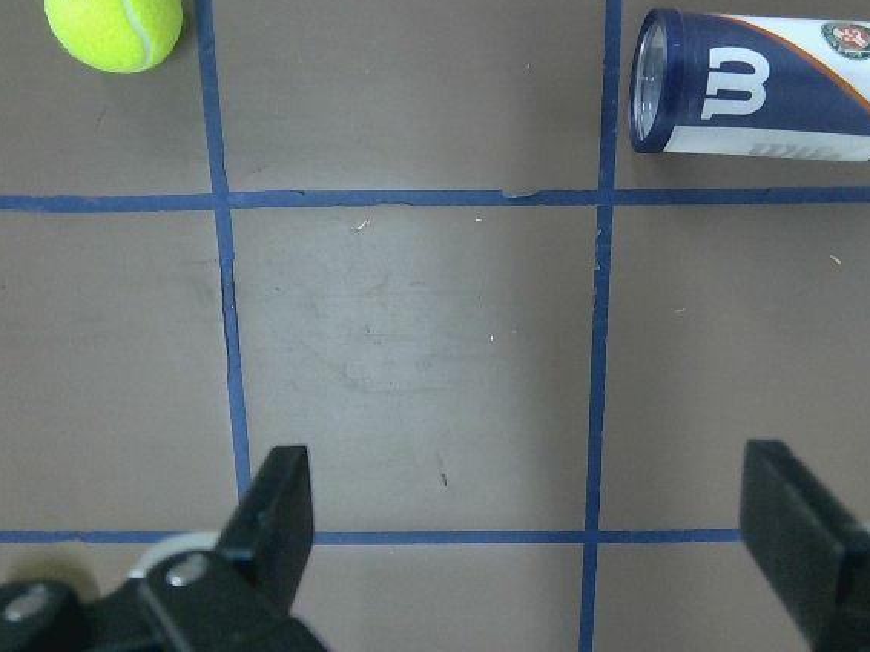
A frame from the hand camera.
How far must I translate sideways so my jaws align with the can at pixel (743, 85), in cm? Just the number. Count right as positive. +11.4
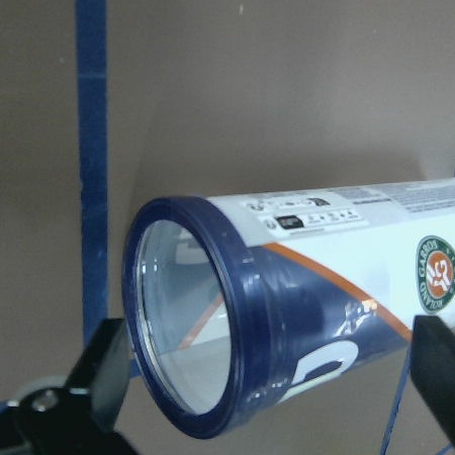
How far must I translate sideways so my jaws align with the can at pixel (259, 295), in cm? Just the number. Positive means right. -0.4
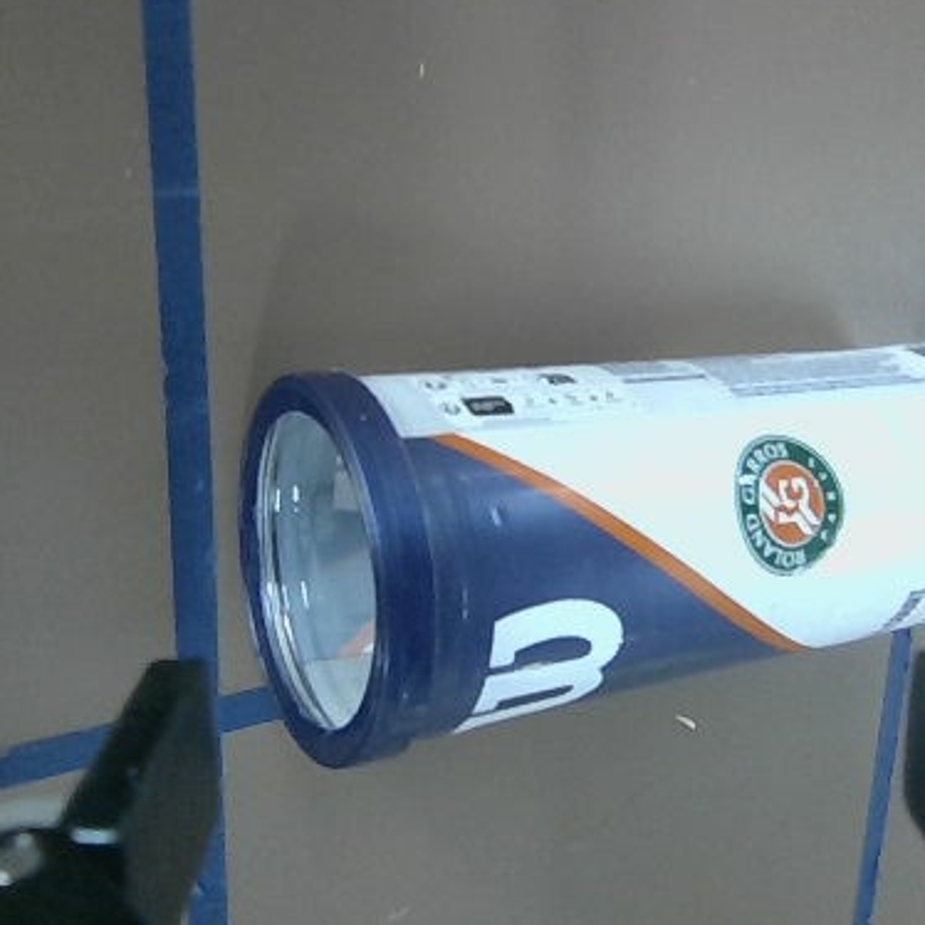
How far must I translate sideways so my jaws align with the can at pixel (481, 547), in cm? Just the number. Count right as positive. -1.2
